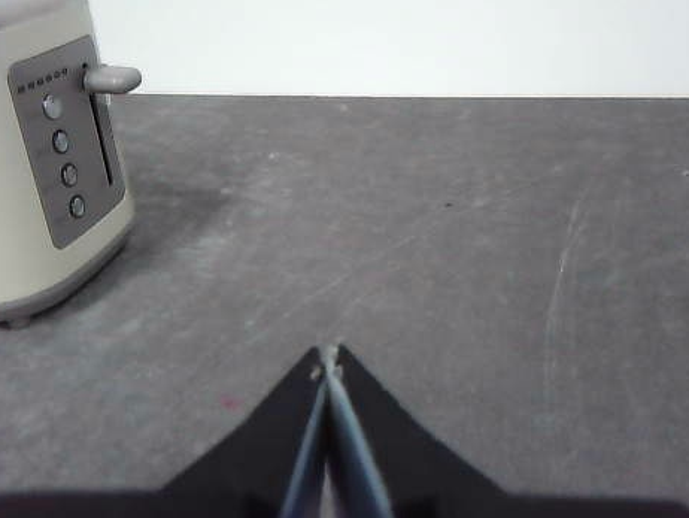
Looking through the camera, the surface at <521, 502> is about 59 millimetres away.
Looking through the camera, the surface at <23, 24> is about 342 millimetres away.
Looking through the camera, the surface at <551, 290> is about 410 millimetres away.
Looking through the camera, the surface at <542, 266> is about 433 millimetres away.
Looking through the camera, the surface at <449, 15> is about 716 millimetres away.
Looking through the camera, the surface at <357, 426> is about 97 millimetres away.
